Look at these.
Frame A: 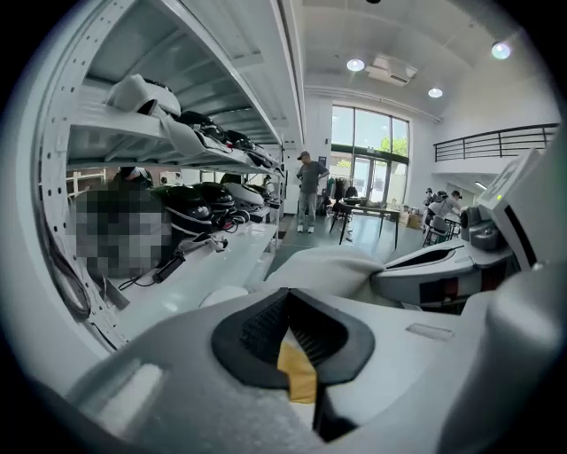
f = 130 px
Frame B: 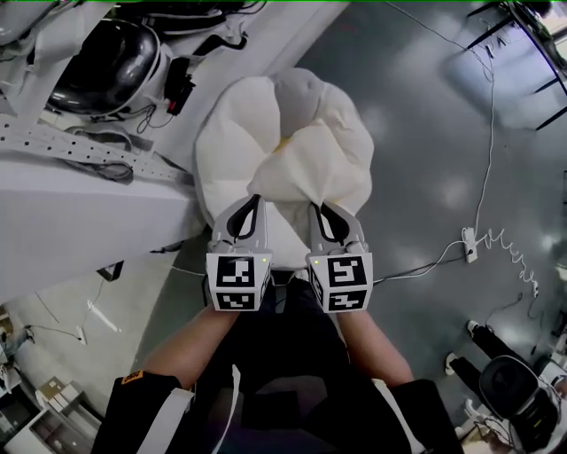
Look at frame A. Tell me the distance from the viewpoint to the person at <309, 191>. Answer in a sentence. I'd estimate 8.4ft.
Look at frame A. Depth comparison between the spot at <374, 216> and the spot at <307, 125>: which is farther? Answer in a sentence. The spot at <374, 216> is further away.
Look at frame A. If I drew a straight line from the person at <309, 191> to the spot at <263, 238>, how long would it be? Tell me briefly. Close to 4.9ft.
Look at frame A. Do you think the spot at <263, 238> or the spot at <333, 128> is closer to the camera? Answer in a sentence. That would be the spot at <263, 238>.
